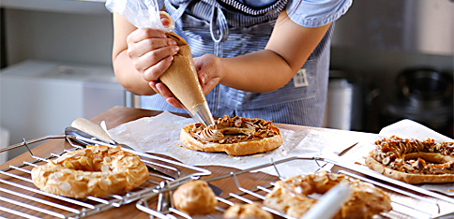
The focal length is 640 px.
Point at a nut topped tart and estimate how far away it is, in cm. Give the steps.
Location: (233, 136)
Edges: (180, 137), (281, 136)
Size in the image = sqrt((281 - 180)^2 + (137 - 136)^2) = 101 px
True size ≈ 17.2 cm
Depth = focal length * true size / size in the image = 640 * 17.2 / 101 = 109.0 cm
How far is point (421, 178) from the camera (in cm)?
93.7
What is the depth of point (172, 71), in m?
1.05
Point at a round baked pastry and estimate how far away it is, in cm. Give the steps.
Location: (91, 172)
Edges: (32, 178), (146, 168)
Size in the image = sqrt((146 - 32)^2 + (178 - 168)^2) = 114 px
True size ≈ 16.3 cm
Depth = focal length * true size / size in the image = 640 * 16.3 / 114 = 91.5 cm
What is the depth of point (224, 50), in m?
1.32
